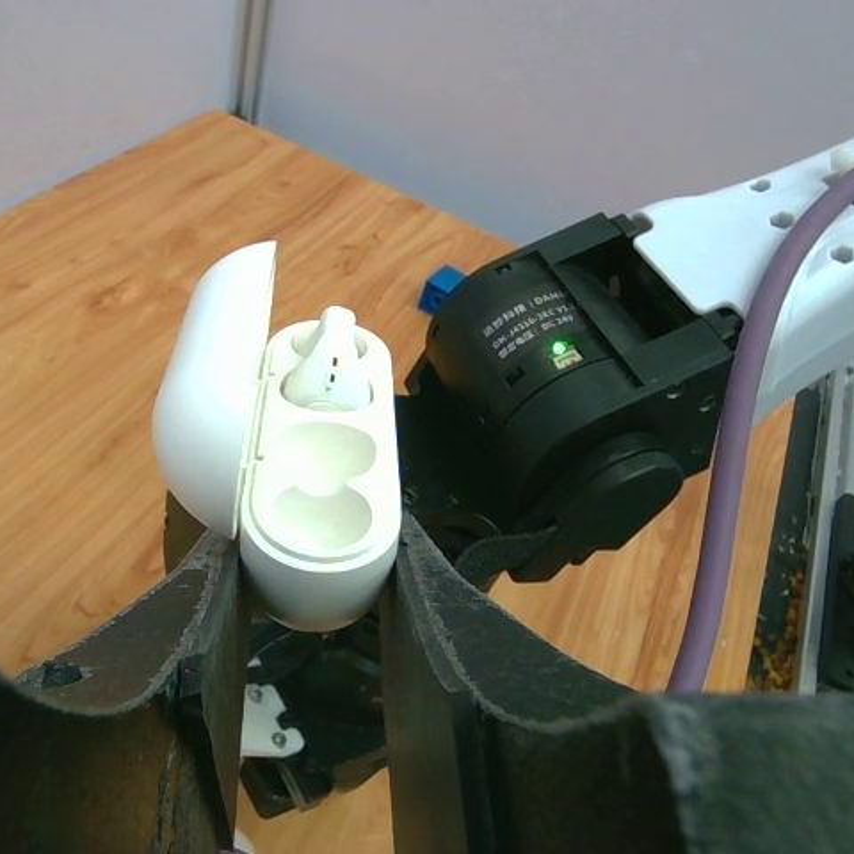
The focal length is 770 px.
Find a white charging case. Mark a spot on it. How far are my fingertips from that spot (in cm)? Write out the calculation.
Where the fingertips would meet: pixel (319, 524), depth ~ 14.9 cm
White charging case: pixel (278, 470), depth ~ 11.6 cm
Ahead = object depth - fingertip depth = 11.6 - 14.9 = -3.3 cm
Right of the fingertips ~ -0.6 cm
Down from the fingertips ~ -1.2 cm
Total distance = sqrt(ahead**2 + right**2 + down**2) = sqrt((-3.3)**2 + (-0.6)**2 + (-1.2)**2) = 3.6 cm
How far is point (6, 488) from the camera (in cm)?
49.9
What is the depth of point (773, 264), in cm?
20.4
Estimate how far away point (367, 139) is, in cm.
90.4
